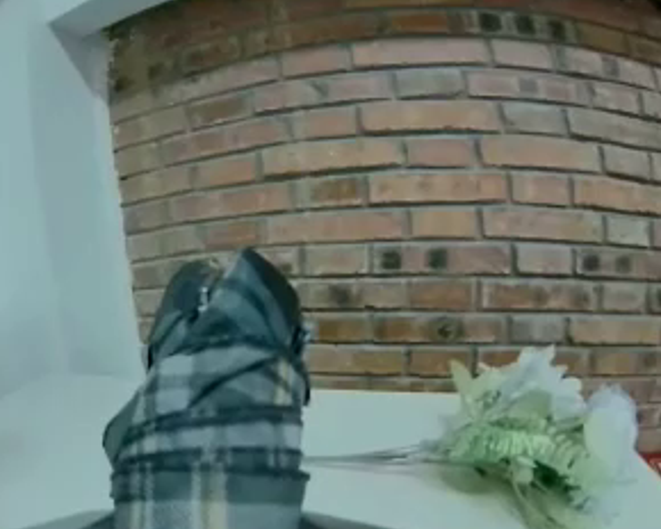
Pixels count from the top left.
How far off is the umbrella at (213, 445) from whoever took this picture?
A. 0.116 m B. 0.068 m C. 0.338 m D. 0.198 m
B
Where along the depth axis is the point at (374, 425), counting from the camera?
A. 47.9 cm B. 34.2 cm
B
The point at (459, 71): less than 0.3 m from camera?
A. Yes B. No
B
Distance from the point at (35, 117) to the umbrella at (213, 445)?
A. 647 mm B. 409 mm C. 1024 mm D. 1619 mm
A
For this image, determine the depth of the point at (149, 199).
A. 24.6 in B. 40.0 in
A
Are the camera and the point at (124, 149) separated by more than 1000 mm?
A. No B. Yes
A
